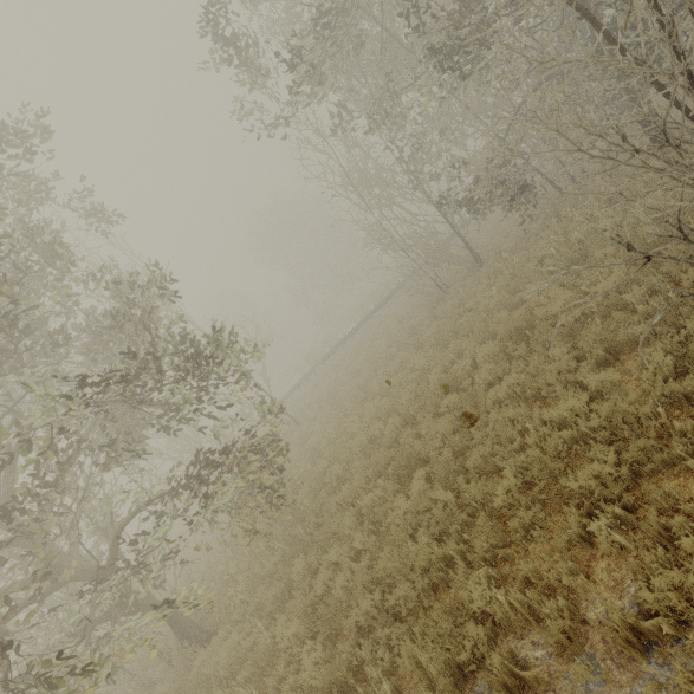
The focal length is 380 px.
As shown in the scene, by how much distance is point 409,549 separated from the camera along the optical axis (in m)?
6.36

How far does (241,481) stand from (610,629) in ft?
21.4

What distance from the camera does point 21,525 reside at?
6.12 metres

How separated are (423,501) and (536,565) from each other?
2087 mm

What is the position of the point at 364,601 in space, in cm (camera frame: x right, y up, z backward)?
(27, -385, -562)

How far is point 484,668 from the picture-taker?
4050 mm

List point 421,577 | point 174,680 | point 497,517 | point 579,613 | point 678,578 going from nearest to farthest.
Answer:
1. point 678,578
2. point 579,613
3. point 421,577
4. point 497,517
5. point 174,680

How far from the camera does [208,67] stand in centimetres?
949

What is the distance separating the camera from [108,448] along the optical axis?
635cm

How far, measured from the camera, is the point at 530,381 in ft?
23.4

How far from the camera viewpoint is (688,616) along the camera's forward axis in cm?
309

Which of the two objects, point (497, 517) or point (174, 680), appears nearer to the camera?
point (497, 517)

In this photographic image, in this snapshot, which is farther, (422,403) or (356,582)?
(422,403)

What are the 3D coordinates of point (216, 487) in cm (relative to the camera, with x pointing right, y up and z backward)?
(-285, -310, -823)

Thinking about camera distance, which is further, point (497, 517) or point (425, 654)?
point (497, 517)

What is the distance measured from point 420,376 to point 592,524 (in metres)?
7.45

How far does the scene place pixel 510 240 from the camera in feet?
51.6

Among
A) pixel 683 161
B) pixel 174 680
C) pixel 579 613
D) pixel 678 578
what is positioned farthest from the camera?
pixel 174 680

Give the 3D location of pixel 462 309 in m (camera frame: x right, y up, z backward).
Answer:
(4.14, 1.33, -13.52)

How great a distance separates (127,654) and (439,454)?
622 centimetres

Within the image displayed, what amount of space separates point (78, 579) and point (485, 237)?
2119 cm
